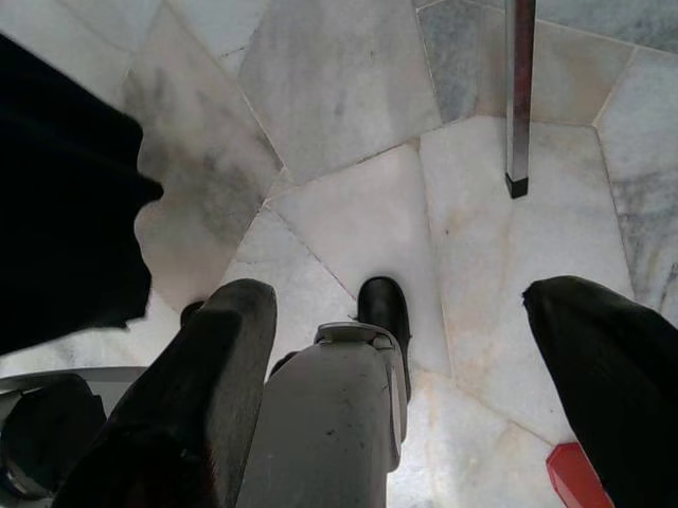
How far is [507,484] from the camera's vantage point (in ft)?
2.062

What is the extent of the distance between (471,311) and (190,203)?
1.473ft

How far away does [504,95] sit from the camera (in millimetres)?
567

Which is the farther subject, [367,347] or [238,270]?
[238,270]

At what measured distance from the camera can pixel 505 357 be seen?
60.2cm

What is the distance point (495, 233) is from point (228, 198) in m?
0.391

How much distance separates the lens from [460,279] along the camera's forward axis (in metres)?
0.603

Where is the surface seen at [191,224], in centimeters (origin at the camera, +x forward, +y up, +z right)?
(65.8, 3.9, -22.7)

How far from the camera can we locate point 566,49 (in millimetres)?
552

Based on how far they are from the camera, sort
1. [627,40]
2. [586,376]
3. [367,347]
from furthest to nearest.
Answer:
[627,40] → [367,347] → [586,376]

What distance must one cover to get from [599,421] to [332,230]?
1.812 ft

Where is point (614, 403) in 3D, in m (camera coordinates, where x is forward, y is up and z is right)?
(0.073, -0.026, 0.047)

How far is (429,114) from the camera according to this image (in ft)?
1.921

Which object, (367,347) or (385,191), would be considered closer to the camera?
(367,347)

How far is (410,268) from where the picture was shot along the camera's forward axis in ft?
2.012

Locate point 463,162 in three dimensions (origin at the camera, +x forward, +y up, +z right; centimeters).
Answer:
(58.6, 12.1, 17.2)

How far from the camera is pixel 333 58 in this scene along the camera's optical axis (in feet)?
1.957

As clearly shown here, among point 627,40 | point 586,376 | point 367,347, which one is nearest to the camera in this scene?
point 586,376

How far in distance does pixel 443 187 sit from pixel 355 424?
1.581 ft

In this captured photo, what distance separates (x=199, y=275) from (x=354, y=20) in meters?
0.437

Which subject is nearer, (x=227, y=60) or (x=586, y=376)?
(x=586, y=376)

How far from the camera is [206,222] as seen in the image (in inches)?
25.70

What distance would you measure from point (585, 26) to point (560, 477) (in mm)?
563
